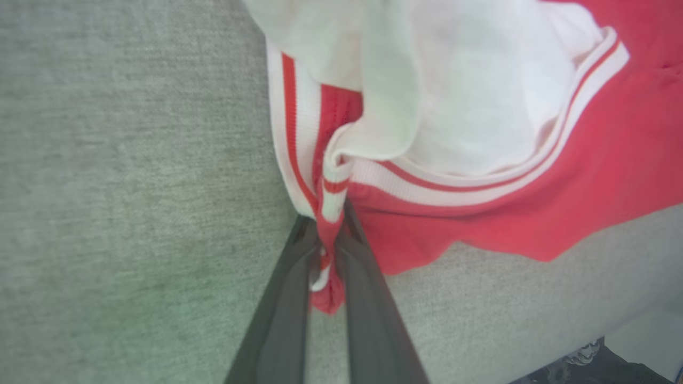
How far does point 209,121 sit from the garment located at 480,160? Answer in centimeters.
9.7 cm
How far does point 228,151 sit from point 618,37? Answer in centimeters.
17.2 cm
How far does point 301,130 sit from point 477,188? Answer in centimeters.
7.3 cm
